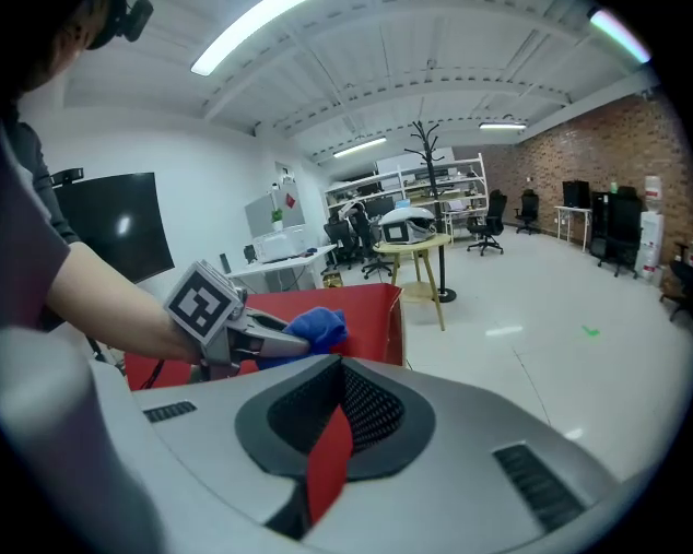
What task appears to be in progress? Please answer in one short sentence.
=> A person appears to be using a gripper to handle a blue cloth-like item at a red surface.
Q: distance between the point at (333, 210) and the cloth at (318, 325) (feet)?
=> 14.2
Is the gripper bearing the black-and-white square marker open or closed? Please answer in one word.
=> Closed
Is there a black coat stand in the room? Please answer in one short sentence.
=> Yes, a black coat stand is in the room.
